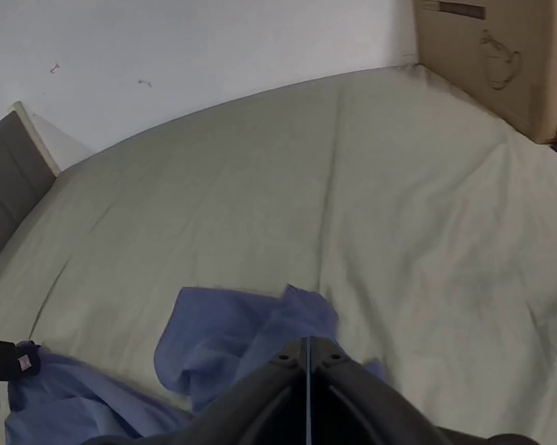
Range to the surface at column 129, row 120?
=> ~37 inches
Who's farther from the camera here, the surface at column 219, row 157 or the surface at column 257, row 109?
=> The surface at column 257, row 109
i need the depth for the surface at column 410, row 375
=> ~8 inches
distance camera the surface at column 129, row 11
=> ~27 inches
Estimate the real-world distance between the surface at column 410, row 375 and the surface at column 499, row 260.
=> ~6 inches
